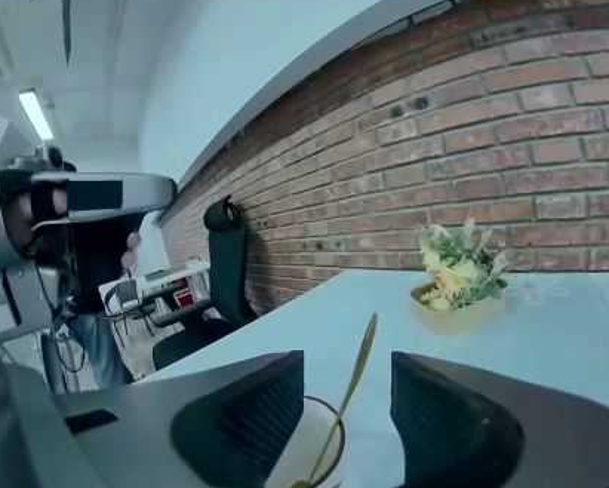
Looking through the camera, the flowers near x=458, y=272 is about 298 mm away.
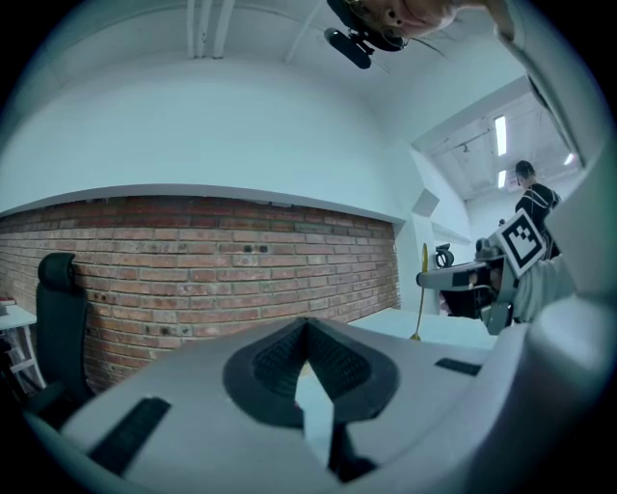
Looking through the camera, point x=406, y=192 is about 1008 mm away.
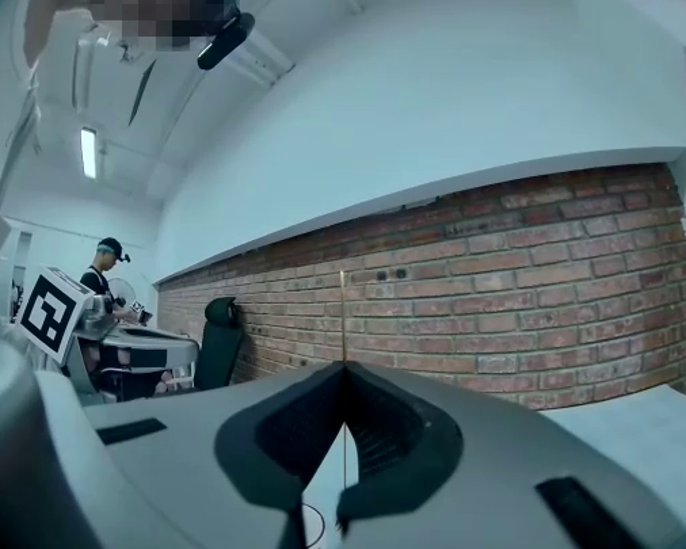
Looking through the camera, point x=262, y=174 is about 993 mm away.
